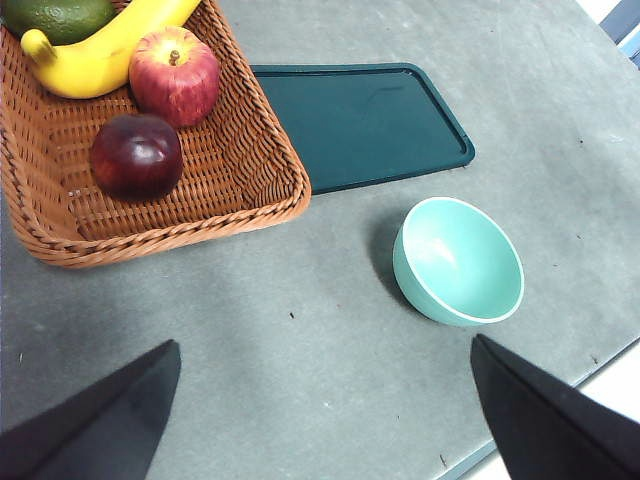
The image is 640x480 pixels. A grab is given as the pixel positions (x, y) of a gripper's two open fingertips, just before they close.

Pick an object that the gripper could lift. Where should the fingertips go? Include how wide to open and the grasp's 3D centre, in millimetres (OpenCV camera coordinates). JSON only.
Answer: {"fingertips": [[460, 290], [497, 336]], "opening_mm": 49, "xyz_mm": [133, 64, 402]}

